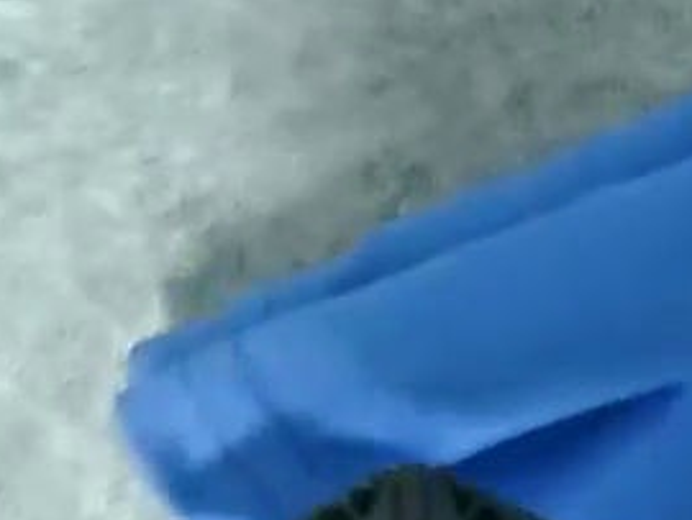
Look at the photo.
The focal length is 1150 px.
[request] Estimate, in the real 3D scene, the distance from pixel x=485, y=11 to pixel x=362, y=219. Round it.
[reply] They're about 0.03 m apart.
[request] What's the as-the-crow-flies distance from pixel x=477, y=411 to pixel x=570, y=411? Round it.
[reply] Straight line: 0.01 m.
[request] Estimate the real-world distance between pixel x=354, y=60 and pixel x=139, y=403. Round it.
[reply] Close to 0.05 m.
[request] Estimate the camera's range to pixel x=570, y=411. Round it.
[reply] Close to 0.14 m.
[request] Tell me the distance from the viewpoint to pixel x=406, y=446. Round it.
[reply] Depth: 0.14 m.
[request] In this picture, how far from the camera is pixel x=477, y=411? Round it.
[reply] Around 0.14 m.
[request] Compute the depth of pixel x=354, y=60 in camera coordinates. Round it.
[reply] 0.16 m.
